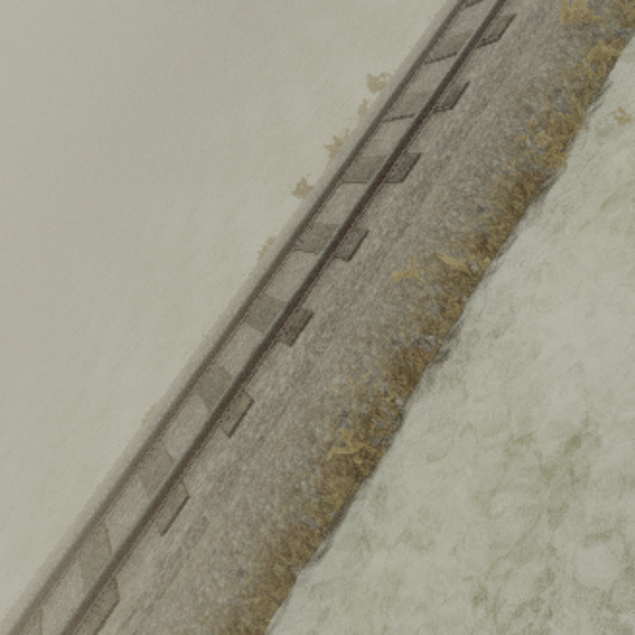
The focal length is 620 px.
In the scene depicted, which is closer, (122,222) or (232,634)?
(232,634)

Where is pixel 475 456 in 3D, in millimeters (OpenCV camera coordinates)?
(1721, 1436, 6850)

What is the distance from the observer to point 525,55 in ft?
27.6

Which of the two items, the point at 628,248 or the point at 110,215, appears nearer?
the point at 628,248

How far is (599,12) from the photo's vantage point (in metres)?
7.85

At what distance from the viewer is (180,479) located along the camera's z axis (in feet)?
28.7

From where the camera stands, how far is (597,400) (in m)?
6.01

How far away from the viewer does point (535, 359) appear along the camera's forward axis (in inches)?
271

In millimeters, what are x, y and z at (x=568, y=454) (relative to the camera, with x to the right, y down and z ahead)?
(2383, 1246, 5965)

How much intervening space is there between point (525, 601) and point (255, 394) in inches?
166

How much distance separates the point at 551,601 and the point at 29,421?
75.4ft

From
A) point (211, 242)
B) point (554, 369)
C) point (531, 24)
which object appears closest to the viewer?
point (554, 369)

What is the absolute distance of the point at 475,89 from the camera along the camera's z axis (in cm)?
870

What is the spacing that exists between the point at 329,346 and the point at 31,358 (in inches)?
1082

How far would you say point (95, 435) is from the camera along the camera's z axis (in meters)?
17.6

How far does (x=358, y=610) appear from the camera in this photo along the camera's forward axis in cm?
701

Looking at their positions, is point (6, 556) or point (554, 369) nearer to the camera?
point (554, 369)

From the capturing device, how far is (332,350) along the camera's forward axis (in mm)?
8007

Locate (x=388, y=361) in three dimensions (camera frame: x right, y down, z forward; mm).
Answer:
(856, 466, 7366)

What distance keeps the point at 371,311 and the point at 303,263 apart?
7.95 feet

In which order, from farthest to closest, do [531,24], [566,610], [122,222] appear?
[122,222]
[531,24]
[566,610]

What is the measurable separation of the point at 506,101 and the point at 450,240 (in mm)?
2294

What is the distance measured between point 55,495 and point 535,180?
15.0m
